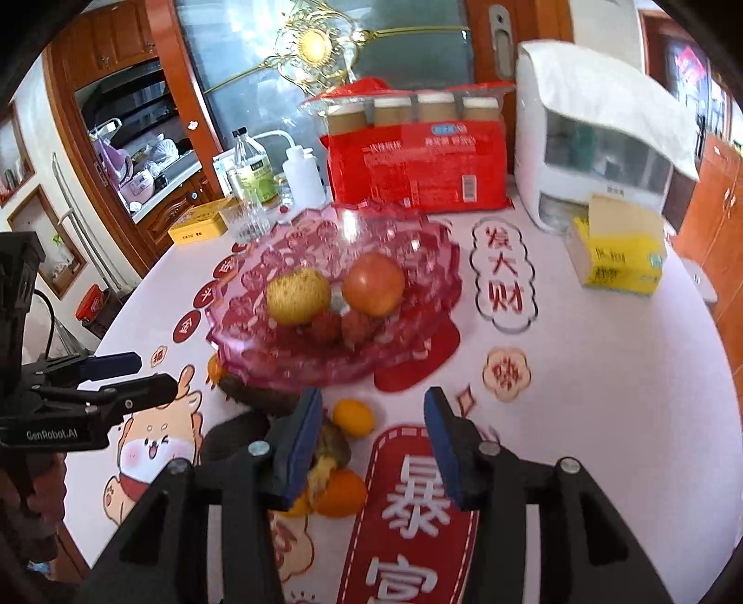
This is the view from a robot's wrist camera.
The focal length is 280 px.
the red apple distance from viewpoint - 277 millimeters
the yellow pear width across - 73 millimeters
